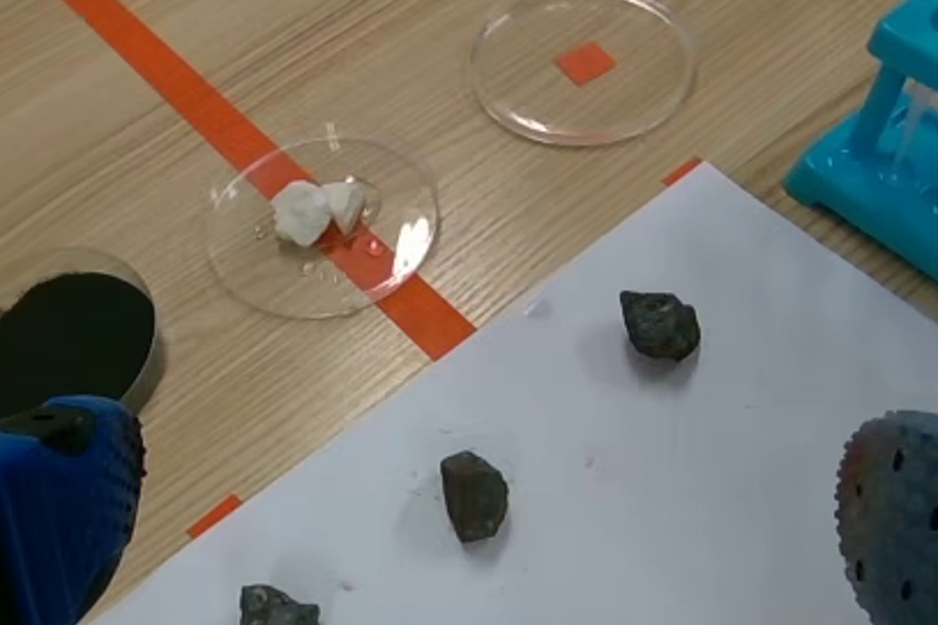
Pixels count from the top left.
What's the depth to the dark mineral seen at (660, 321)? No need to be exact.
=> about 0.29 m
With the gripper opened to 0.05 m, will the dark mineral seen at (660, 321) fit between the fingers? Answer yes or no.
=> yes
